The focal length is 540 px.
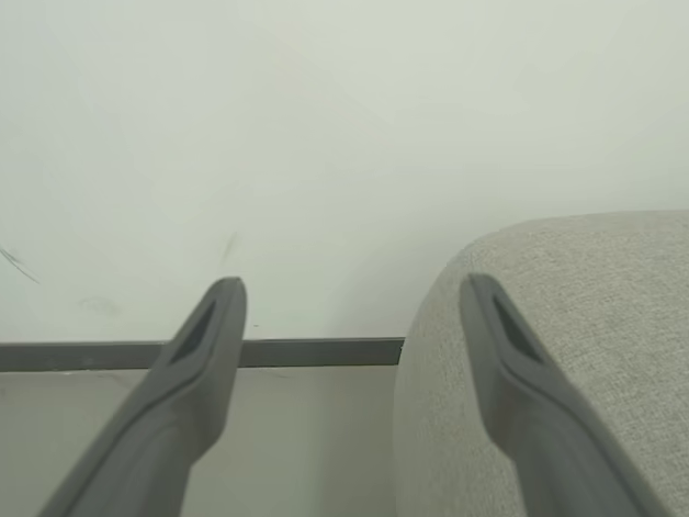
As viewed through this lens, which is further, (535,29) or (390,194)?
(390,194)

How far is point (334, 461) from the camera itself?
0.62 m

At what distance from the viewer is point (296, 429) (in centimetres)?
65.4

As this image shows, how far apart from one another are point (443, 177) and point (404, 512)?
359 millimetres

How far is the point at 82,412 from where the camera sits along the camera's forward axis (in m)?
0.67

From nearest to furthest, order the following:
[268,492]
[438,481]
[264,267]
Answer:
[438,481], [268,492], [264,267]

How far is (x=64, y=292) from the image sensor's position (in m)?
0.68

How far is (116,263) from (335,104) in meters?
0.33

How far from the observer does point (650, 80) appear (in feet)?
1.82

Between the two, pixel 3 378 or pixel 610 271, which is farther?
pixel 3 378

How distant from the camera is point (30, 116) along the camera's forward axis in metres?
0.56

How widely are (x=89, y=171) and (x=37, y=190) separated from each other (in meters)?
0.07

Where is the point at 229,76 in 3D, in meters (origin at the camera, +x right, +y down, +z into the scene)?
(-0.113, -0.181, 0.544)

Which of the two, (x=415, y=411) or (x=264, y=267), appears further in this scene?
(x=264, y=267)

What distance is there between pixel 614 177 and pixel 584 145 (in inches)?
2.22

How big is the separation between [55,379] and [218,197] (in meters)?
0.36

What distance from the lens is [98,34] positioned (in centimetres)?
51.9

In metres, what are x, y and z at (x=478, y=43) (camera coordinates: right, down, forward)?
(0.129, -0.206, 0.534)

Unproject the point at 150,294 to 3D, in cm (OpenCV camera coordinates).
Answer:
(-24.3, 4.6, 68.3)

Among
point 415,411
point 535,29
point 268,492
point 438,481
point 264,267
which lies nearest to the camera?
point 438,481

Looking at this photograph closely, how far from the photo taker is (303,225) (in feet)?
2.09

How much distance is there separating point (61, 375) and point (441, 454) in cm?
60.8

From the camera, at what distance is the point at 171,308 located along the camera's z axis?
0.69m
